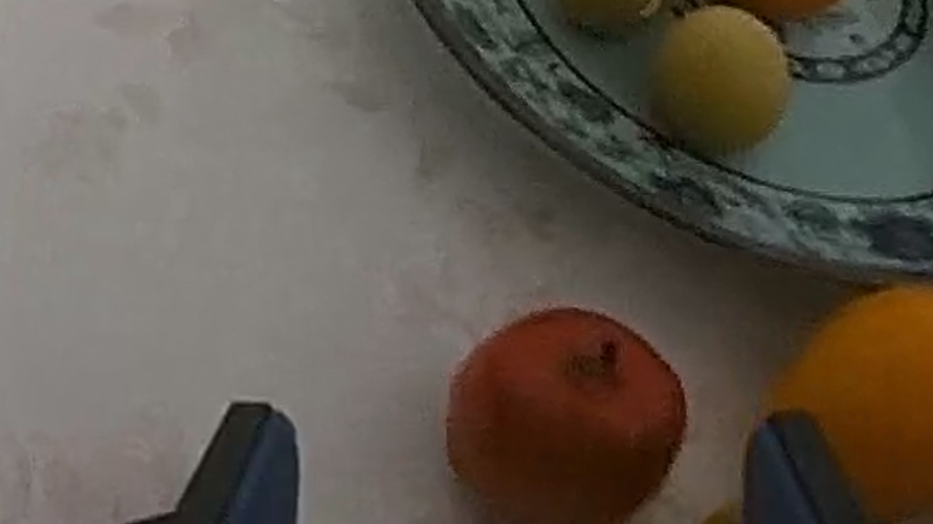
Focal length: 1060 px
If the patterned plate located at (906,168) is the target, which direction of camera turn would correct the aim, left or right?
right
To get the patterned plate located at (906,168) more centred, should the arm rotate the camera a bit right?
yes
